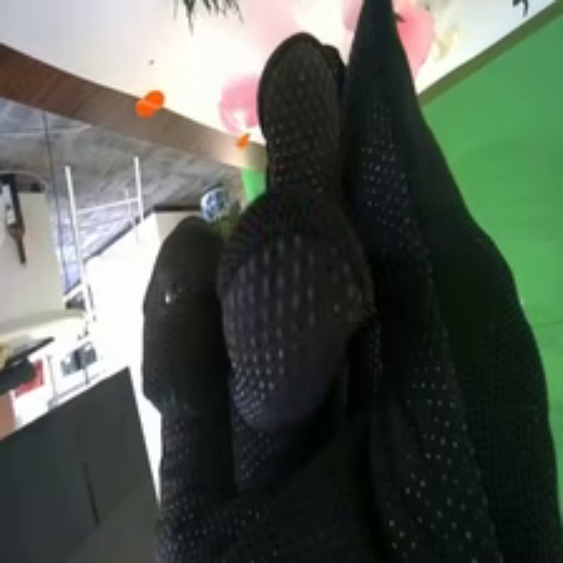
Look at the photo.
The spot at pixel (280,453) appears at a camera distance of 2.6 in.
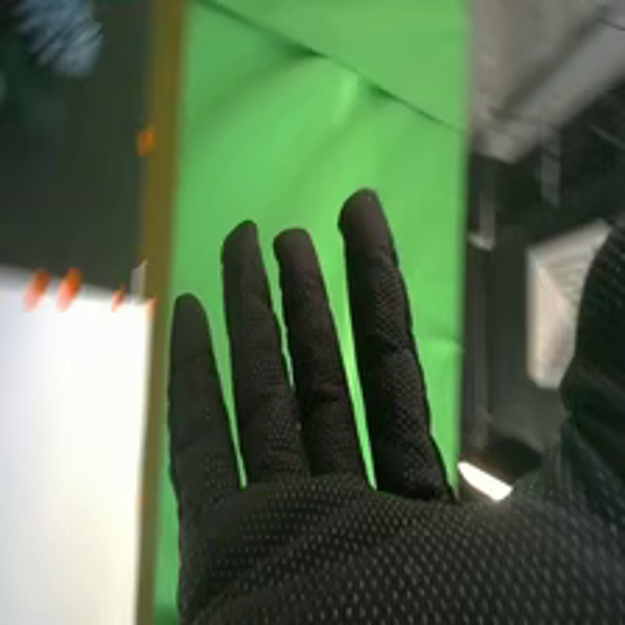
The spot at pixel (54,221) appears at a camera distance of 8.7 in.
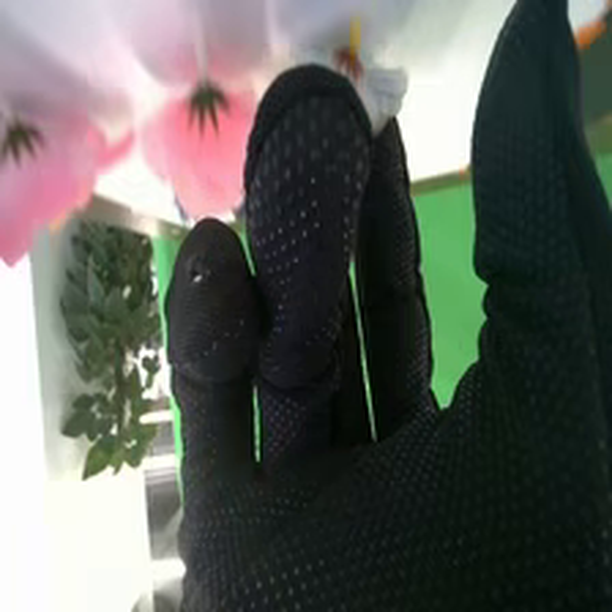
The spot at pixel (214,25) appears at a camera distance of 4.4 in.
